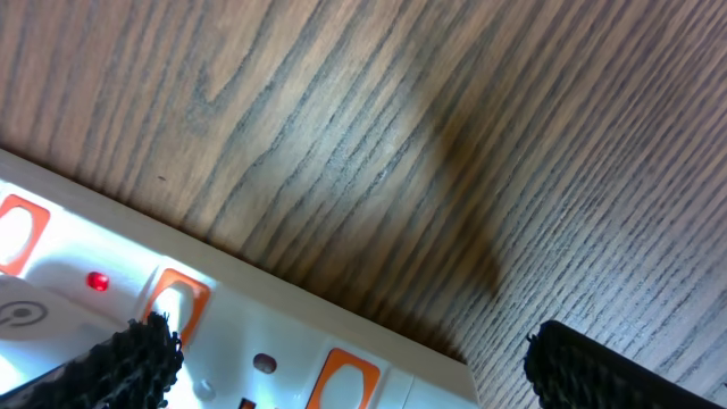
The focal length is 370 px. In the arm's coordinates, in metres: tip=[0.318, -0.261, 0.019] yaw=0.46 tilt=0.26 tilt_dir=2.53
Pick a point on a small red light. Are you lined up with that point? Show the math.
Small red light: pixel (98, 282)
Spot straight below the gripper: (370, 292)
Error right in the image: about -0.076 m
Error up in the image: about 0.009 m
Image right, in the arm's axes = (cos(yaw), sin(yaw)) = (cos(0.46), sin(0.46)) = (0.896, 0.444)
Image up, in the arm's axes = (-sin(yaw), cos(yaw)) = (-0.444, 0.896)
Move = error right * image right + error up * image up = -0.076 * (0.896, 0.444) + 0.009 * (-0.444, 0.896) = (-0.072, -0.026) m
Target = tip + move = (0.318, -0.261) + (-0.072, -0.026) = (0.246, -0.287) m
Length of the move = sqrt((-0.072)^2 + (-0.026)^2) = 0.077 m
Lined up (within 0.02 m)? 0.077 >= 0.02, so no
